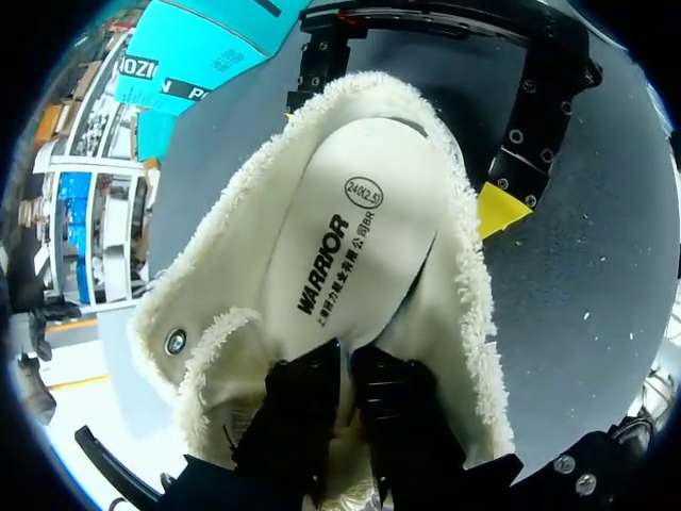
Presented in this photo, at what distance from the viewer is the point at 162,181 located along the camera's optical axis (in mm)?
269

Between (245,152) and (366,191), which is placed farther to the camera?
(245,152)

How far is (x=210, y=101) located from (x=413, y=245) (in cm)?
30.6

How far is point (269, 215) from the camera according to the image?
0.095 meters

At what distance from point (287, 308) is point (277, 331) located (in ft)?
0.045

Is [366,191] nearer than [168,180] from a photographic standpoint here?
Yes

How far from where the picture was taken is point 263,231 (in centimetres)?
9.5

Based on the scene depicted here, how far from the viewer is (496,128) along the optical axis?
78 mm

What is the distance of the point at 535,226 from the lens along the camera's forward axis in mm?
74

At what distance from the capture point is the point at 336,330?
0.337 feet

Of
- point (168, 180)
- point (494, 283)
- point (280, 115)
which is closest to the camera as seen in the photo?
point (494, 283)

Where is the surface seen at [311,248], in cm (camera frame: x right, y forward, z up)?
(-1.5, 10.0, 0.6)

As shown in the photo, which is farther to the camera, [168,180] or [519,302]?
[168,180]

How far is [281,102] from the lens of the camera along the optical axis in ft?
0.457

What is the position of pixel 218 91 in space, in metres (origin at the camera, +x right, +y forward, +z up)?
(-0.160, 0.189, 0.215)

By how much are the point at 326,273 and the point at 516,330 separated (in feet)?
0.311

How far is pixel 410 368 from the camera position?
7.5 centimetres

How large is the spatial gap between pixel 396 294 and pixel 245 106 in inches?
8.22

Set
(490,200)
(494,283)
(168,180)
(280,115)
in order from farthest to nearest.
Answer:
(168,180) → (280,115) → (494,283) → (490,200)

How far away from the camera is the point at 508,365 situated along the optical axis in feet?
0.263

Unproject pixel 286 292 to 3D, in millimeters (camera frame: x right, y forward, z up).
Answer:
(-28, 104, -15)

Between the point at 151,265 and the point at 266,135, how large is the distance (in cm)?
35.0

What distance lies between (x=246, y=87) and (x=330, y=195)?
188 mm
